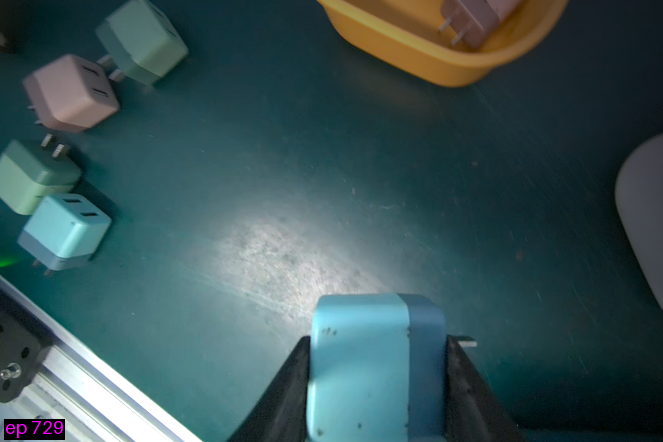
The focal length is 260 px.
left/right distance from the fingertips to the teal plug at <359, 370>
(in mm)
8 millimetres left.
